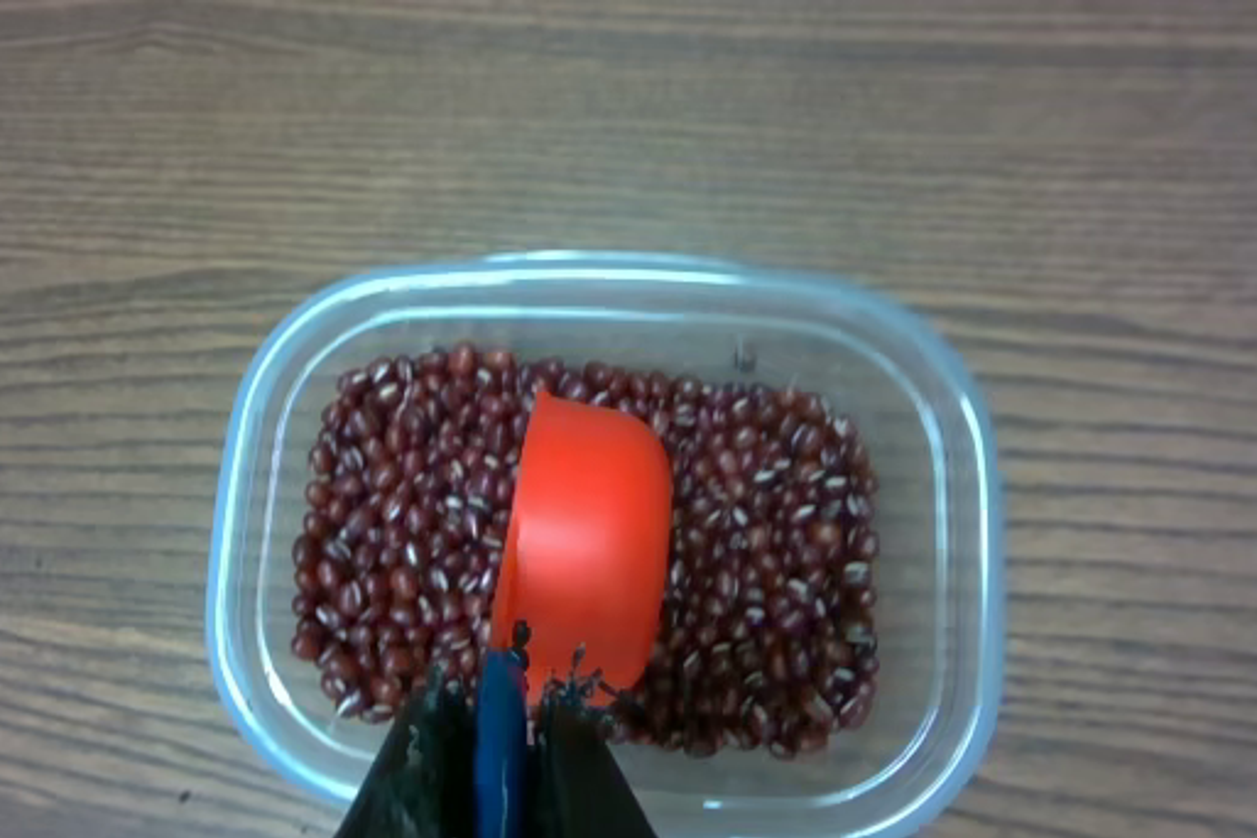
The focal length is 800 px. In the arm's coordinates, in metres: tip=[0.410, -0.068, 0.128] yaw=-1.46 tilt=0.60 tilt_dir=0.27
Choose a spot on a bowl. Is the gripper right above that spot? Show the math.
Bowl: pixel (714, 319)
Going straight down, the gripper lands at: (573, 637)
Gap right in the image: about 0.033 m
Gap up in the image: about 0.072 m
Image right, in the arm's axes = (cos(yaw), sin(yaw)) = (cos(-1.46), sin(-1.46)) = (0.111, -0.994)
Image up, in the arm's axes = (-sin(yaw), cos(yaw)) = (0.994, 0.111)
Move = gap right * image right + gap up * image up = 0.033 * (0.111, -0.994) + 0.072 * (0.994, 0.111) = (0.075, -0.025) m
Target = tip + move = (0.410, -0.068) + (0.075, -0.025) = (0.485, -0.093) m
Distance to move = sqrt(0.075^2 + (-0.025)^2) = 0.079 m
Lined up (within 0.02 m)? 0.079 >= 0.02, so no
